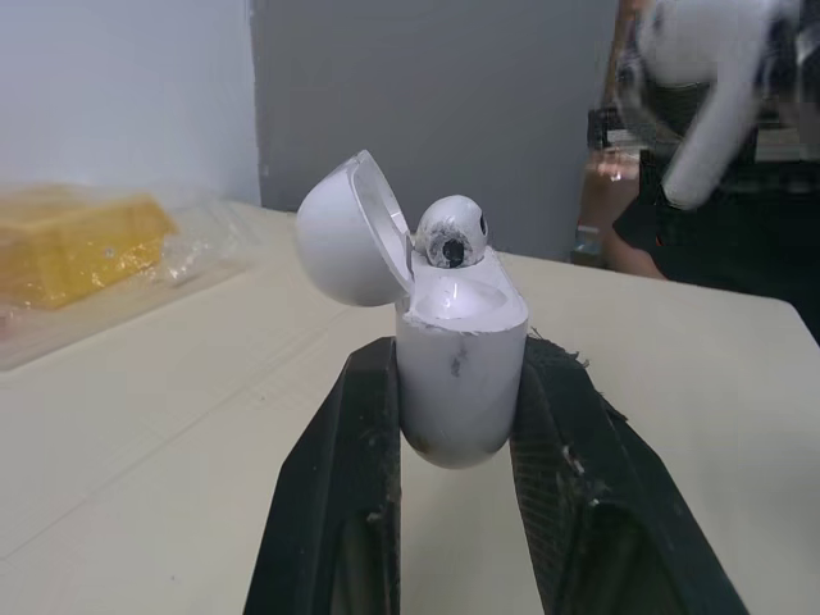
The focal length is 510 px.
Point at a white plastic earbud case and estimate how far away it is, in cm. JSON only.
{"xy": [463, 317], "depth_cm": 7.2}
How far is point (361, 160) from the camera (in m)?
0.08
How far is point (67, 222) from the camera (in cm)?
47.0
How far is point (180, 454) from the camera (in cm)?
28.1
